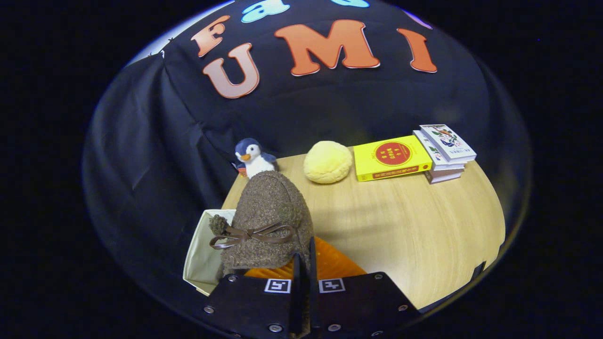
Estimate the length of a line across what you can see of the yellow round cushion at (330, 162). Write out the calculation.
Actual size ≈ 16.4 cm
Endpoints: (303, 162), (353, 162)
Size in the image = 353 - 303 = 50 px
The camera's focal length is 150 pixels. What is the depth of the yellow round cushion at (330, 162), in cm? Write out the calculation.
Distance from the camera = focal length × actual size / size in the image = 150 × 16.4 / 50 = 49.2 cm
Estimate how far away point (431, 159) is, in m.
0.396
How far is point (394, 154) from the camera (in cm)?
47.6
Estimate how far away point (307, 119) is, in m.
0.659
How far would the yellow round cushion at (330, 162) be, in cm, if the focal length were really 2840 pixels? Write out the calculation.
Distance from the camera = focal length × actual size / size in the image = 2840 × 16.4 / 50 = 931.5 cm
